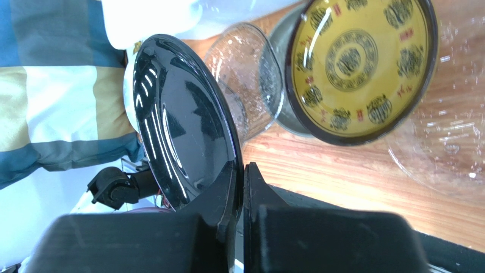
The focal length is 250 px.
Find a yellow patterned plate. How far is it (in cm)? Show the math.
Location: (362, 49)
Edges: (285, 72), (432, 72)
Apparent size = 432 - 285 = 147 px
Real size ≈ 13.6 cm
Depth = focal length · real size / apparent size = 250 · 13.6 / 147 = 23.1 cm
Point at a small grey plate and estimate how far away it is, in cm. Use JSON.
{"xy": [280, 36], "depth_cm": 29.2}
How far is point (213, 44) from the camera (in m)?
0.398
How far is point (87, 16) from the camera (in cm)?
57.3
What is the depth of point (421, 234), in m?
0.224
